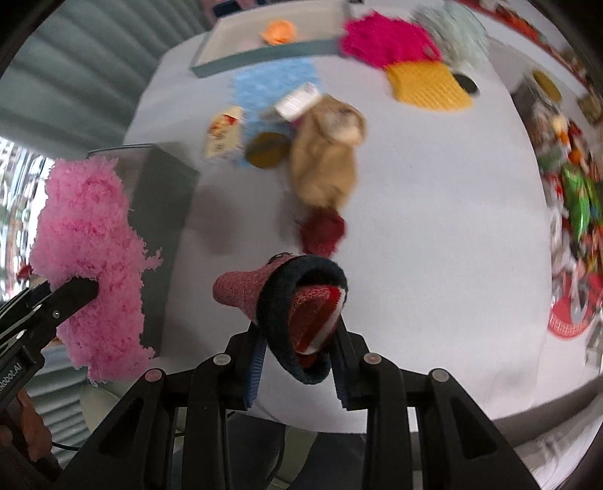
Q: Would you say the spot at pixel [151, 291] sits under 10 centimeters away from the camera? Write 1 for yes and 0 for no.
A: 0
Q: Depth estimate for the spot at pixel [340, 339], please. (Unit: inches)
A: 3 inches
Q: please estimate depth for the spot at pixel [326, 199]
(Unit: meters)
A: 0.20 meters
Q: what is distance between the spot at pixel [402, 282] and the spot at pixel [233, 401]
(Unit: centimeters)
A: 20 centimeters
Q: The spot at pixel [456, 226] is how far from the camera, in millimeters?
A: 206 millimeters
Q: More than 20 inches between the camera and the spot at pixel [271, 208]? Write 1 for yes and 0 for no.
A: 0
